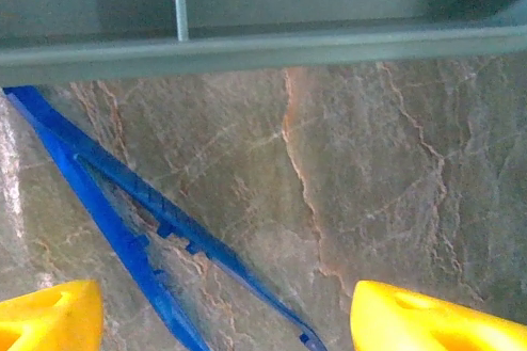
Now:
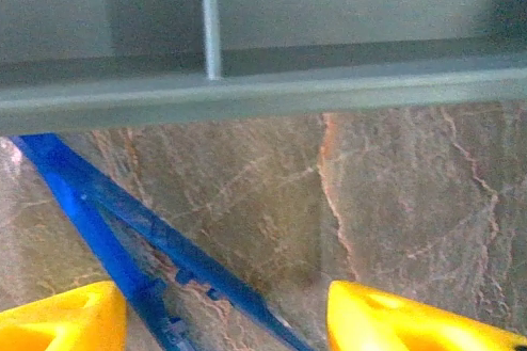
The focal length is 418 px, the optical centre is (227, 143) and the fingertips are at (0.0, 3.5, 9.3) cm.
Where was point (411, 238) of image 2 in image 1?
[368, 199]
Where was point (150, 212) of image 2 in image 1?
[135, 175]
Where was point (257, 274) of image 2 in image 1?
[231, 232]
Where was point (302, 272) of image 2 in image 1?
[272, 231]
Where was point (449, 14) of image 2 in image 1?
out of view
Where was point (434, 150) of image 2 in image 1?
[385, 118]
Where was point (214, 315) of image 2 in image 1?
[193, 271]
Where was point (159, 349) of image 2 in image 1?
[145, 303]
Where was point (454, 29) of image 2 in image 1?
[397, 10]
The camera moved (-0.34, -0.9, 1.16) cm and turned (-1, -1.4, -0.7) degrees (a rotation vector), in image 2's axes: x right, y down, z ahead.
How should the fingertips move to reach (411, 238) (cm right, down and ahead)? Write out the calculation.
Same point in image 1: (368, 199)
Lens distortion: small
With the camera's turn undone = (368, 199) rotated by (1, 1.4, 0.7) degrees = (378, 194)
Disparity in y = 194 − 238 = -44 px
Pixels from centre = 194 − 143 = 51 px
Depth = (focal length × move down − pixels from centre × move ahead) ÷ disparity = (418 × (-0.9) − 51 × 1.16) ÷ (-44) = (-376.2 − 59.16) ÷ (-44) = -435.36 ÷ (-44) = 9.9 cm
Right of the camera = (x − centre x) × depth ÷ focal length = (411 − 227) × 9.9 ÷ 418 = 4.4 cm
Down from the camera = (y − centre y) × depth ÷ focal length = (238 − 143) × 9.9 ÷ 418 = 2.2 cm
Offset = (right, down, depth) − fingertips = (4.4, 2.2, 9.9) − (0.0, 3.5, 9.3) = (4.4, -1.3, 0.6) cm
Between the fingers? maybe
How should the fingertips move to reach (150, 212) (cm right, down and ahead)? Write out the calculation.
Same point in image 1: (135, 175)
Lens distortion: small
With the camera's turn undone = (135, 175) rotated by (1, 1.4, 0.7) degrees = (145, 166)
Disparity in y = 166 − 212 = -46 px
Pixels from centre = 166 − 143 = 23 px
Depth = (focal length × move down − pixels from centre × move ahead) ÷ disparity = (418 × (-0.9) − 23 × 1.16) ÷ (-46) = (-376.2 − 26.68) ÷ (-46) = -402.88 ÷ (-46) = 8.8 cm
Right of the camera = (x − centre x) × depth ÷ focal length = (150 − 227) × 8.8 ÷ 418 = -1.6 cm
Down from the camera = (y − centre y) × depth ÷ focal length = (212 − 143) × 8.8 ÷ 418 = 1.5 cm
Offset = (right, down, depth) − fingertips = (-1.6, 1.5, 8.8) − (0.0, 3.5, 9.3) = (-1.6, -2.0, -0.5) cm
Between the fingers? no
